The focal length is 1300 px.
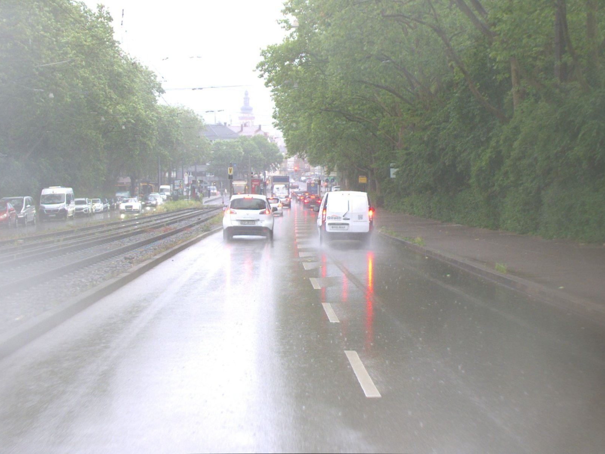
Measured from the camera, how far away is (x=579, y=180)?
40.6 meters

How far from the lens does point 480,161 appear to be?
2310 inches

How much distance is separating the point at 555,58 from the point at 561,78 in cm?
253

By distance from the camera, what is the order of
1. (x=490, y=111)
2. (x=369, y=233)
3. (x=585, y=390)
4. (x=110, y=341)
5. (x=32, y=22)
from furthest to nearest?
(x=32, y=22) > (x=490, y=111) > (x=369, y=233) > (x=110, y=341) > (x=585, y=390)

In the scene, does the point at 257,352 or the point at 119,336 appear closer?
the point at 257,352

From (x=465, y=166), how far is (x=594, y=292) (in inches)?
1897

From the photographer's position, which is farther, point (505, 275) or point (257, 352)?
point (505, 275)

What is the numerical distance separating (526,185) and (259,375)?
3599cm

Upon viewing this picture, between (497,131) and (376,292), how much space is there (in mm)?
11633

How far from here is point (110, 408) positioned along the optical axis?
9.26 metres

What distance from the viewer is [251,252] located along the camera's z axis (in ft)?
149

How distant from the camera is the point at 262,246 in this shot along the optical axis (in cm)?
4535

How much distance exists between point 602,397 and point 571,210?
29.4 m

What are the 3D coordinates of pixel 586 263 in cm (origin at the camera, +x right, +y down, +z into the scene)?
(554, 71, 2530)

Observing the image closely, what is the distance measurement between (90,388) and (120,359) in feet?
5.87

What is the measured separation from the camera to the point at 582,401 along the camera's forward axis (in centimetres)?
982

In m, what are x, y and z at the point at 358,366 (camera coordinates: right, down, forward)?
(0.50, 1.24, 11.60)

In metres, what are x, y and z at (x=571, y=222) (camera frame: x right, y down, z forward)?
(8.05, -0.12, 38.90)

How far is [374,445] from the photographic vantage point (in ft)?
25.9

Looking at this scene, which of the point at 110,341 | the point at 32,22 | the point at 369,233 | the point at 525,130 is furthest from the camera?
the point at 32,22

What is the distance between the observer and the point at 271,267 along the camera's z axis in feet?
149

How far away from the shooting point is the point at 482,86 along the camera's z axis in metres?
58.1
